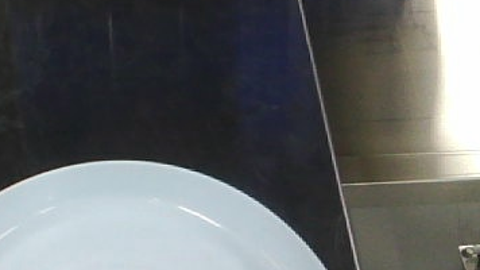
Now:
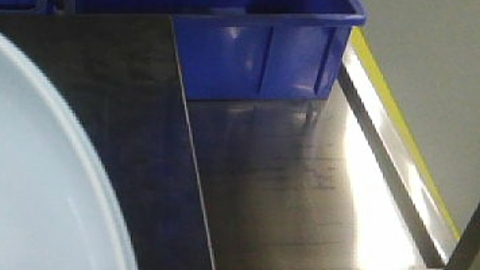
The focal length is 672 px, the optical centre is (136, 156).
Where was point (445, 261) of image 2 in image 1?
out of view
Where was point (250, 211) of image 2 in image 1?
[345, 81]
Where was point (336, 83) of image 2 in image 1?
out of view
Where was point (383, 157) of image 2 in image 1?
out of view
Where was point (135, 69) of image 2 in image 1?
out of view
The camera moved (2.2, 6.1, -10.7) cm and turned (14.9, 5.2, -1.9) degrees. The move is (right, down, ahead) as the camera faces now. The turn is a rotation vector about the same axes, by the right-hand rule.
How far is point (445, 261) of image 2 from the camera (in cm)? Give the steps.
In image 1: out of view, so can't triangulate
Depth ≈ 93.0 cm
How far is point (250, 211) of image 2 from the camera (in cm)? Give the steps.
In image 1: (345, 81)
Lens distortion: small
With the camera's turn undone = (345, 81) rotated by (-14.9, -5.2, 1.9) degrees = (280, 262)
Parallax in y = 262 − 211 = 51 px
Pixels from centre = 262 − 156 = 106 px
Depth = (focal length × move down − pixels from centre × move ahead) / parallax = (672 × 6.1 − 106 × (-10.7)) / 51 = (4099.2 − (-1134.2)) / 51 = 5233.4 / 51 = 102.6 cm
